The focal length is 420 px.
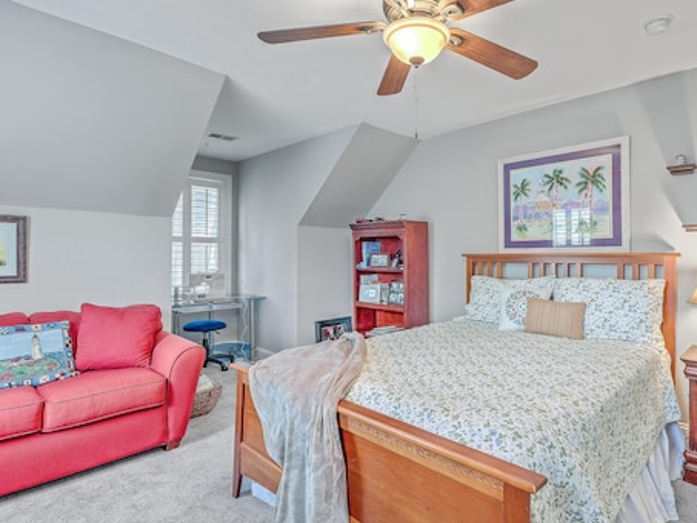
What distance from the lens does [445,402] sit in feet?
5.33

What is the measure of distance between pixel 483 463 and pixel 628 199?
268 centimetres

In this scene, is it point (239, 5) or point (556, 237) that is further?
point (556, 237)

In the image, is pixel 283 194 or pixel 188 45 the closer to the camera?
pixel 188 45

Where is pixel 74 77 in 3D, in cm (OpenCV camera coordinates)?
(-178, -122, 305)

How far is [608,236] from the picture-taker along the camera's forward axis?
307 centimetres

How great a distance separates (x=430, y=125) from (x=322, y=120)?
3.47 ft

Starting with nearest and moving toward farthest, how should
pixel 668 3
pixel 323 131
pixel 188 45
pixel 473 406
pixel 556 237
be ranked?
pixel 473 406
pixel 668 3
pixel 188 45
pixel 556 237
pixel 323 131

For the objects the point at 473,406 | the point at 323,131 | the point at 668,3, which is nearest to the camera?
the point at 473,406

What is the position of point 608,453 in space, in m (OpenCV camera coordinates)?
(1.05, 0.77, 1.59)

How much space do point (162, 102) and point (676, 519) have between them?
4159mm

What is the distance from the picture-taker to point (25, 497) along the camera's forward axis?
258 centimetres

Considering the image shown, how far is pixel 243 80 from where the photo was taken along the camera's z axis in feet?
10.8

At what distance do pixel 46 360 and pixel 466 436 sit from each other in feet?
9.19

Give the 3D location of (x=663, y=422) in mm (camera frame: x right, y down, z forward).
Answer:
(1874, 955, 2310)

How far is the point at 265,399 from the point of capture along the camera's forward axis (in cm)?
212

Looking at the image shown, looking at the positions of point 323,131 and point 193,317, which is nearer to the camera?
point 323,131

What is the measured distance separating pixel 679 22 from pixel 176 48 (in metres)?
2.98

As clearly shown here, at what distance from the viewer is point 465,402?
1.61m

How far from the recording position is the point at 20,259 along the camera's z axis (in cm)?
387

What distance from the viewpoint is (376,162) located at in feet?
15.3

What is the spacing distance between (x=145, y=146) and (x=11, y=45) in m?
1.07

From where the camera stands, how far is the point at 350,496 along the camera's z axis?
1744 mm
